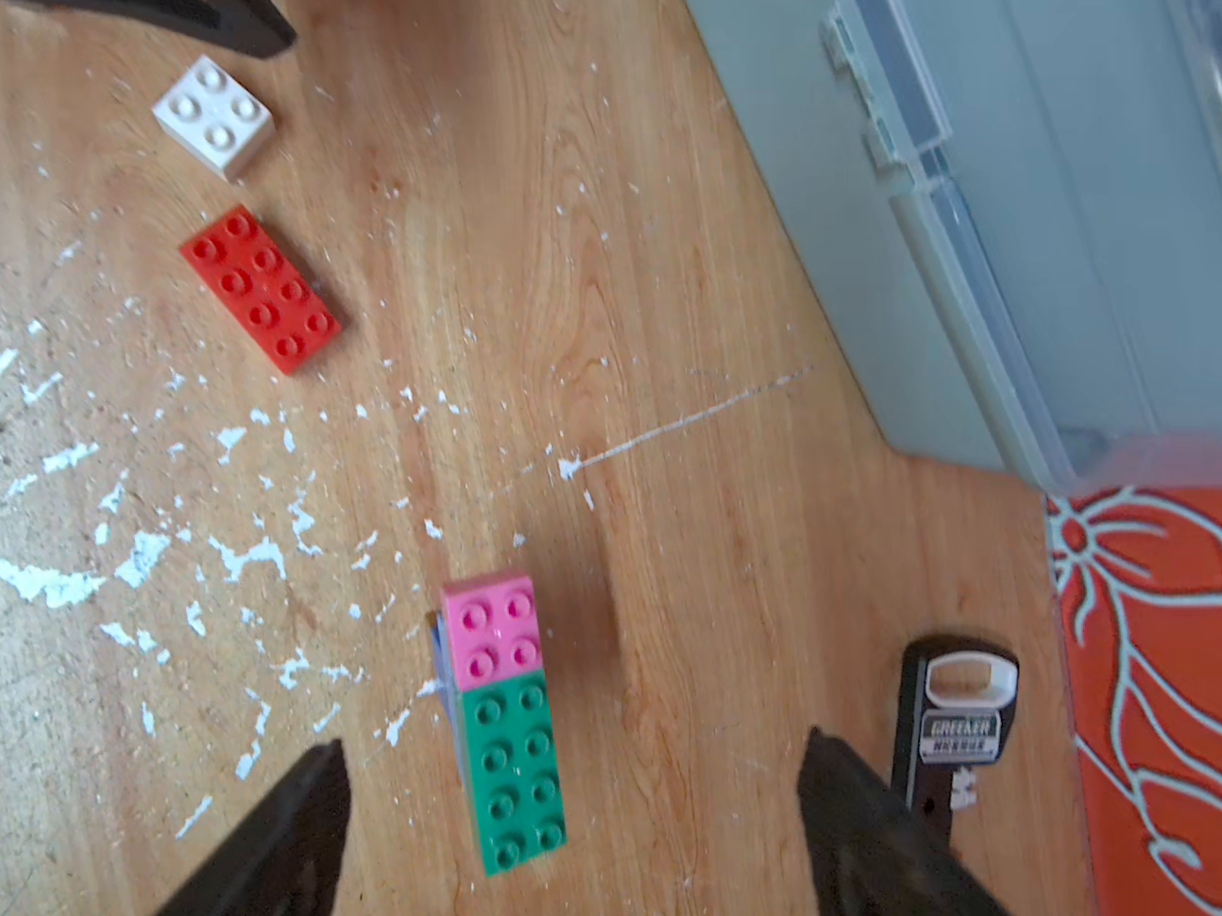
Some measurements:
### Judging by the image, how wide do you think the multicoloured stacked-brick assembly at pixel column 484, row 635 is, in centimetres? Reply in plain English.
Somewhere near 3.5 centimetres.

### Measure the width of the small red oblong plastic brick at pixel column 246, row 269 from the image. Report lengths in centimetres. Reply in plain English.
Just about 3.2 centimetres.

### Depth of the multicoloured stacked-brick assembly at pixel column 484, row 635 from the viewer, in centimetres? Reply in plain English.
Estimated at 22.5 centimetres.

